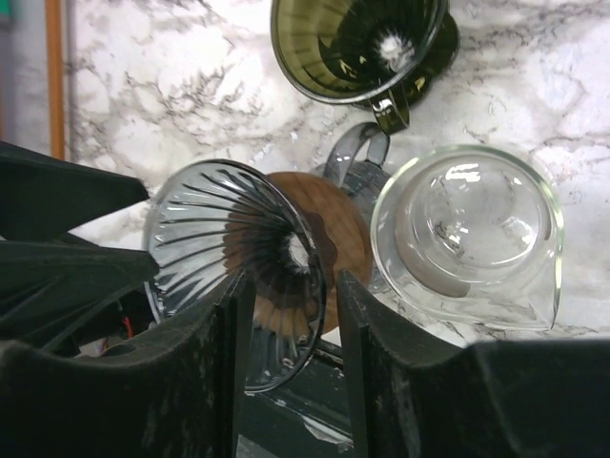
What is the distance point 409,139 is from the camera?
0.926 ft

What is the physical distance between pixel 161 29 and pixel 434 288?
386 millimetres

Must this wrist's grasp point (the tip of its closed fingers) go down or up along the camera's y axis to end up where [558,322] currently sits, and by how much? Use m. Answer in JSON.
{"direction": "down", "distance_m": 0.042}

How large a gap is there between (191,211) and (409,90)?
17.7cm

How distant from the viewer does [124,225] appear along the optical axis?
1.529ft

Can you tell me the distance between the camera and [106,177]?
19.6cm

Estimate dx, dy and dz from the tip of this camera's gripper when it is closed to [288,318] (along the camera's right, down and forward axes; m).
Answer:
(-0.006, 0.030, 0.067)

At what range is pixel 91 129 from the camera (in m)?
0.47

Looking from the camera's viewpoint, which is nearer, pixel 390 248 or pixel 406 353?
pixel 406 353

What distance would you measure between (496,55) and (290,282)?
0.667ft

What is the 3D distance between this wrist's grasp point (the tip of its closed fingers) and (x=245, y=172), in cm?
5.1

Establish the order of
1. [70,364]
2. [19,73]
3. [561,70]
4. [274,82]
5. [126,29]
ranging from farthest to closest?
[19,73] > [126,29] > [274,82] > [561,70] > [70,364]

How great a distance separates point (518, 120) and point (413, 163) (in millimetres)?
129

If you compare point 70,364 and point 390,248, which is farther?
point 390,248

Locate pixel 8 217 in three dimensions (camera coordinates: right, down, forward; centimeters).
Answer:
(-15.4, -0.7, 18.9)

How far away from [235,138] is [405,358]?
328mm

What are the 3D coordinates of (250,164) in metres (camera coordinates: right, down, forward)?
(-0.055, -0.064, 0.358)

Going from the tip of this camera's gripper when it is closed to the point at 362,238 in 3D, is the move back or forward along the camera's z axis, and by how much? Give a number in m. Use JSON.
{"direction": "forward", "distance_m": 0.051}

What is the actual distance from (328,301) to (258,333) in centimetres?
4.4

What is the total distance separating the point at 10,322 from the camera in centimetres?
14.8

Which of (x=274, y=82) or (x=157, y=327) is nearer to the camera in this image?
(x=157, y=327)

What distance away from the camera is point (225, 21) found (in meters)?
0.35

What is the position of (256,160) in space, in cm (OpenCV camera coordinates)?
(-4.8, -6.7, 35.3)

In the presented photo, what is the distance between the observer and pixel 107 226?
1.591 feet

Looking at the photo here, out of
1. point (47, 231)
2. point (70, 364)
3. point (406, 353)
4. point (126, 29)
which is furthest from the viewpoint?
point (126, 29)

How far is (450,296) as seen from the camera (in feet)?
0.58

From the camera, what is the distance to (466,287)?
185mm
